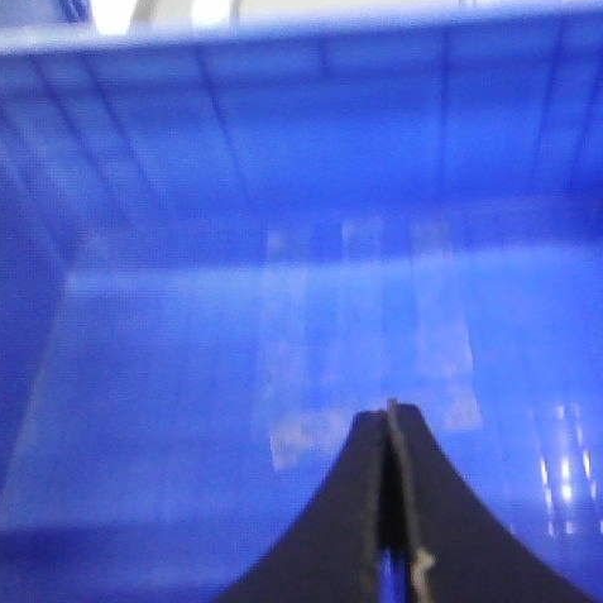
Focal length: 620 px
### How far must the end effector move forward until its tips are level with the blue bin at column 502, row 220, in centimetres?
31.5

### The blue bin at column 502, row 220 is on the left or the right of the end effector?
right

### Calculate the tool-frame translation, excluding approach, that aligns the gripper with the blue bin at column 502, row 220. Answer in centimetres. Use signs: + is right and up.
(8.4, -3.6)

